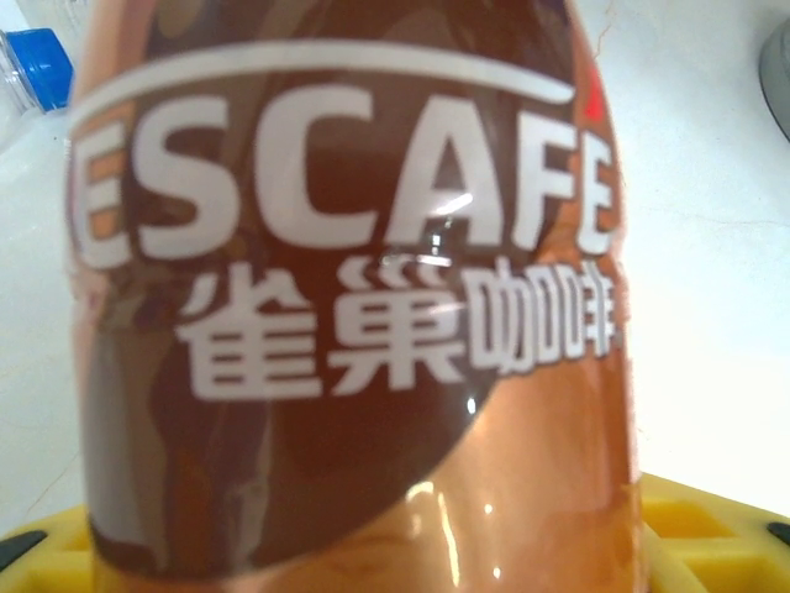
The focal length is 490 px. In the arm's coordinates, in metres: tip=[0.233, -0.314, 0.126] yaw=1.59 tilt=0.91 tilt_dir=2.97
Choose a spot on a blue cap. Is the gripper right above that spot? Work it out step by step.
Blue cap: at (40, 54)
Spot straight below the gripper: (339, 501)
Error right in the picture ≈ -0.131 m
Error up in the picture ≈ 0.161 m
Picture right, in the arm's axes = (cos(yaw), sin(yaw)) = (cos(1.59), sin(1.59)) = (-0.019, 1.000)
Picture up, in the arm's axes = (-sin(yaw), cos(yaw)) = (-1.000, -0.019)
Move = error right · picture right + error up · picture up = -0.131 · (-0.019, 1.000) + 0.161 · (-1.000, -0.019) = (-0.159, -0.134) m
New position = tip + move = (0.233, -0.314) + (-0.159, -0.134) = (0.074, -0.448) m
Length of the move = √((-0.159)² + (-0.134)²) = 0.208 m
Lined up (within 0.02 m)? 0.208 ≥ 0.02, so no
